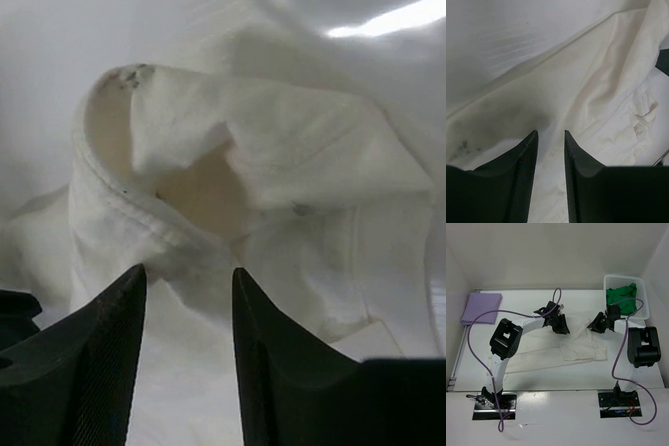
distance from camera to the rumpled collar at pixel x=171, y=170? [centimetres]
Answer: 13
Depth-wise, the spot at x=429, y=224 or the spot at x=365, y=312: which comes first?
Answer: spot at x=429, y=224
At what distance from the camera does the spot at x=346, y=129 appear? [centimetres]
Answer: 12
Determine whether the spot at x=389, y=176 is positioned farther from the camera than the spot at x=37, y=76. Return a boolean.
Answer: false
